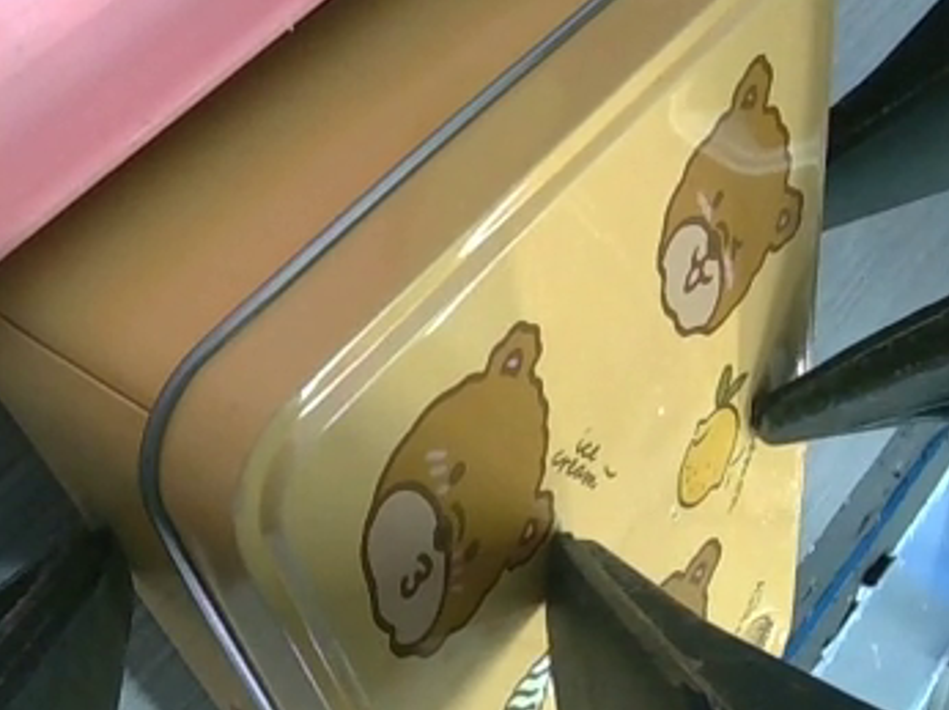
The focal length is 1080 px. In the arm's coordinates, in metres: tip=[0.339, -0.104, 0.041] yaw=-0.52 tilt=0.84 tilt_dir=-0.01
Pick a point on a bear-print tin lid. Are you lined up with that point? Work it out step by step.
Bear-print tin lid: pixel (560, 374)
Where the gripper would land, going straight down: (334, 551)
Offset right in the picture ~ 0.018 m
Offset up in the picture ~ 0.029 m
Picture right, in the arm's axes = (cos(yaw), sin(yaw)) = (cos(-0.52), sin(-0.52)) = (0.868, -0.497)
Picture up, in the arm's axes = (-sin(yaw), cos(yaw)) = (0.497, 0.868)
Move = offset right * picture right + offset up * picture up = 0.018 * (0.868, -0.497) + 0.029 * (0.497, 0.868) = (0.030, 0.016) m
Goal = tip + move = (0.339, -0.104) + (0.030, 0.016) = (0.369, -0.088) m
Length of the move = sqrt(0.030**2 + 0.016**2) = 0.034 m
Lined up (within 0.02 m)? 0.034 >= 0.02, so no
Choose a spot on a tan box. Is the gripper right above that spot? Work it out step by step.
Tan box: pixel (511, 193)
Where the gripper would land, going straight down: (334, 551)
Offset right in the picture ~ 0.006 m
Offset up in the picture ~ 0.054 m
Picture right, in the arm's axes = (cos(yaw), sin(yaw)) = (cos(-0.52), sin(-0.52)) = (0.868, -0.497)
Picture up, in the arm's axes = (-sin(yaw), cos(yaw)) = (0.497, 0.868)
Move = offset right * picture right + offset up * picture up = 0.006 * (0.868, -0.497) + 0.054 * (0.497, 0.868) = (0.032, 0.044) m
Goal = tip + move = (0.339, -0.104) + (0.032, 0.044) = (0.371, -0.060) m
Length of the move = sqrt(0.032**2 + 0.044**2) = 0.054 m
Lined up (within 0.02 m)? 0.054 >= 0.02, so no
